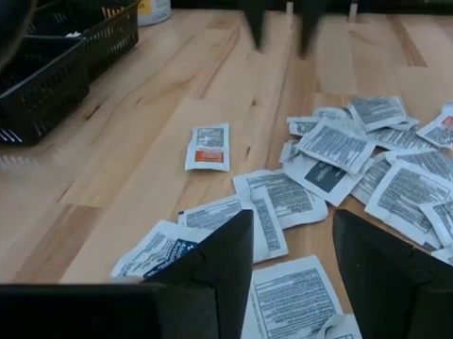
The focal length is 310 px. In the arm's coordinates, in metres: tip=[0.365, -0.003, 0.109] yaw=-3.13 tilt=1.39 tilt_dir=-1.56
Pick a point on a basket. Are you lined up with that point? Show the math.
Basket: pixel (37, 89)
Where the gripper would land if lowered straight down: (291, 327)
Gap right in the picture ≈ -0.190 m
Gap up in the picture ≈ 0.152 m
Picture right, in the arm's axes = (cos(yaw), sin(yaw)) = (cos(-3.13), sin(-3.13)) = (-1.000, -0.012)
Picture up, in the arm's axes = (-sin(yaw), cos(yaw)) = (0.012, -1.000)
Move = gap right · picture right + gap up · picture up = -0.190 · (-1.000, -0.012) + 0.152 · (0.012, -1.000) = (0.192, -0.150) m
New position = tip + move = (0.365, -0.003) + (0.192, -0.150) = (0.557, -0.153) m
Distance to move = √(0.192² + (-0.150)²) = 0.244 m
Lined up (within 0.02 m)? 0.244 ≥ 0.02, so no
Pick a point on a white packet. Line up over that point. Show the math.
White packet: pixel (207, 156)
Where the gripper would land if lowered straight down: (291, 327)
Gap right in the picture ≈ -0.058 m
Gap up in the picture ≈ 0.125 m
Picture right, in the arm's axes = (cos(yaw), sin(yaw)) = (cos(-3.13), sin(-3.13)) = (-1.000, -0.012)
Picture up, in the arm's axes = (-sin(yaw), cos(yaw)) = (0.012, -1.000)
Move = gap right · picture right + gap up · picture up = -0.058 · (-1.000, -0.012) + 0.125 · (0.012, -1.000) = (0.060, -0.124) m
New position = tip + move = (0.365, -0.003) + (0.060, -0.124) = (0.425, -0.127) m
Distance to move = √(0.060² + (-0.124)²) = 0.138 m
Lined up before the move (within 0.02 m)? 0.138 ≥ 0.02, so no
